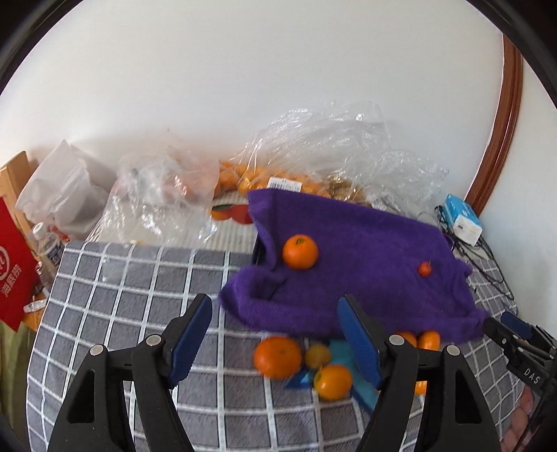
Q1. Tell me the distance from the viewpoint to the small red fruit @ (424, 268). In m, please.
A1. 0.266 m

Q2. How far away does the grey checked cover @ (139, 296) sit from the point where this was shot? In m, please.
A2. 0.199 m

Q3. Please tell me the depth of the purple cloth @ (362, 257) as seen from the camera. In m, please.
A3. 0.286 m

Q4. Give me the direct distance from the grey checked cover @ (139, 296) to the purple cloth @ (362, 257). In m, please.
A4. 0.291 m

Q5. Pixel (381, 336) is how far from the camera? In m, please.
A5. 0.071 m

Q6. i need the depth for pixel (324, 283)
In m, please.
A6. 0.246 m

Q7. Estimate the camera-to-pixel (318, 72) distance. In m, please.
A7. 0.303 m

